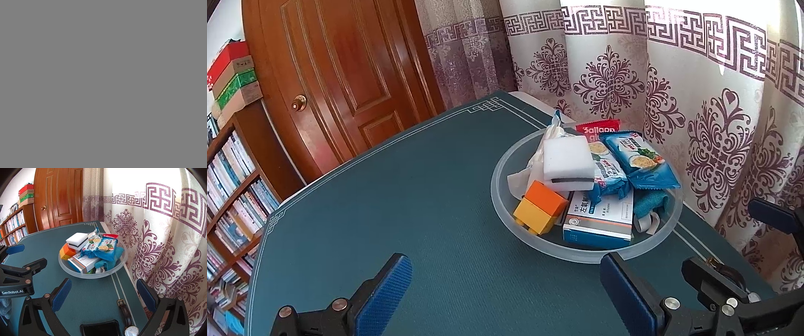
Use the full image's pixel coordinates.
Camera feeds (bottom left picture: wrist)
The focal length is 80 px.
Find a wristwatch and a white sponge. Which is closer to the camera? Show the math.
Wristwatch: at (127, 316), depth ≈ 11.9 cm
White sponge: at (77, 240), depth ≈ 19.9 cm
Comparison: 11.9 < 19.9
Closer to the camera: wristwatch
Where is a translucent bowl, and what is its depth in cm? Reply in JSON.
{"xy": [64, 263], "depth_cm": 20.6}
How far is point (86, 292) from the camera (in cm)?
17.8
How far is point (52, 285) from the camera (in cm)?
18.0
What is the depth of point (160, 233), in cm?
10.0
